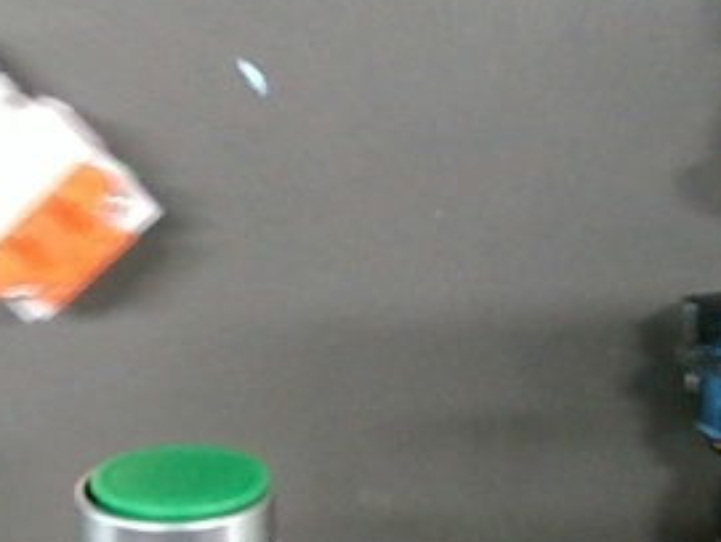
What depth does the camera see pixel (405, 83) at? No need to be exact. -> Pixel (405, 83) sits about 244 millimeters away.
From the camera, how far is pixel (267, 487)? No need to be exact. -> 143 millimeters or so.
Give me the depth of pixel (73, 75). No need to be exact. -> Pixel (73, 75) sits about 234 millimeters away.
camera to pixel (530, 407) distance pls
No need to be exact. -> It's roughly 262 millimeters from the lens.
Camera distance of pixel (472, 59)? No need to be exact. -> Looks like 245 millimeters.
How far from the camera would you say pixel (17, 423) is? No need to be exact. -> The depth is 246 millimeters.
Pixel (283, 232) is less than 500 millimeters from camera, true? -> yes
